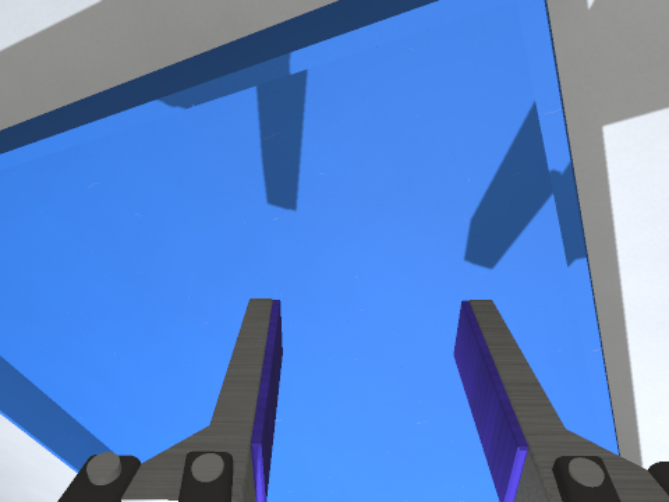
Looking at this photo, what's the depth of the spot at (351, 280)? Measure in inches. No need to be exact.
6 in.
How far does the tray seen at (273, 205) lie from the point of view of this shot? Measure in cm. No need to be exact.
13 cm.
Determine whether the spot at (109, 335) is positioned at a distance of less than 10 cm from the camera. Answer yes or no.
No.
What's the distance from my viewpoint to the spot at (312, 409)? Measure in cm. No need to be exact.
20 cm.
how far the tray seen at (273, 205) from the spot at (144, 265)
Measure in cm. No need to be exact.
6 cm.
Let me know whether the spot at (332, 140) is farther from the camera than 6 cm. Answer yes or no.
Yes.
